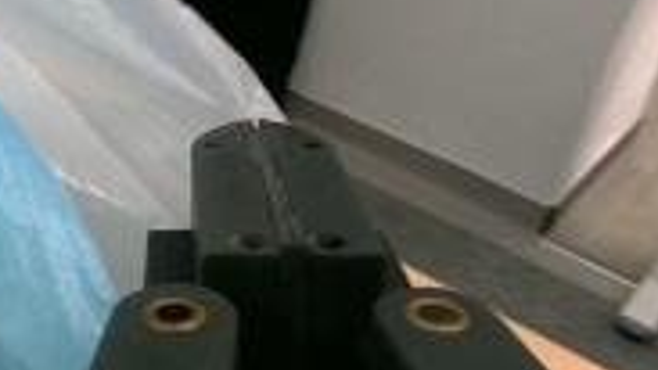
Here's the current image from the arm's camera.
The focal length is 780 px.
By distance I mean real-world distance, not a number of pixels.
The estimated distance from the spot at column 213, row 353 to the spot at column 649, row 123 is 278cm.
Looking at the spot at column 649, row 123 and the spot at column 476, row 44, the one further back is the spot at column 649, row 123.
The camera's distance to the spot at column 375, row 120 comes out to 207cm.
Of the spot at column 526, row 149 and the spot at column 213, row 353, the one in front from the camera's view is the spot at column 213, row 353.
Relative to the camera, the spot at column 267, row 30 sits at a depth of 180cm.
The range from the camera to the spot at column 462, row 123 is 196cm.
